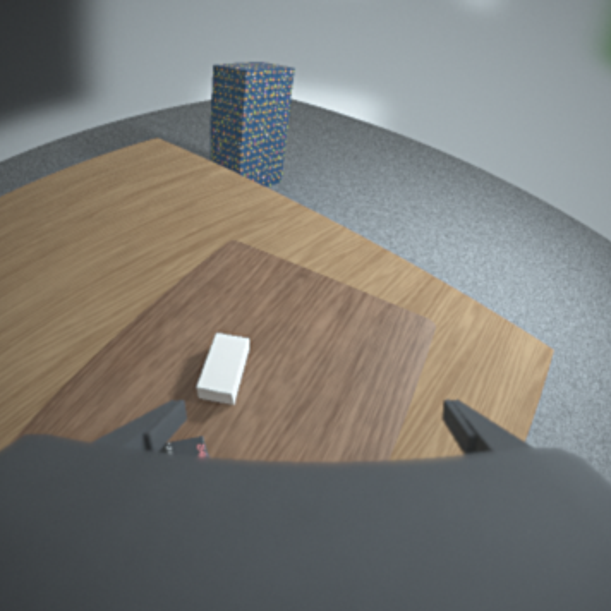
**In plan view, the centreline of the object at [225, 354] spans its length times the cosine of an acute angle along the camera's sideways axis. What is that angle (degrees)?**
83

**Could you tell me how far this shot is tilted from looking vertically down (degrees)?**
47

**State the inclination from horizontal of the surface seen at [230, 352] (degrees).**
0

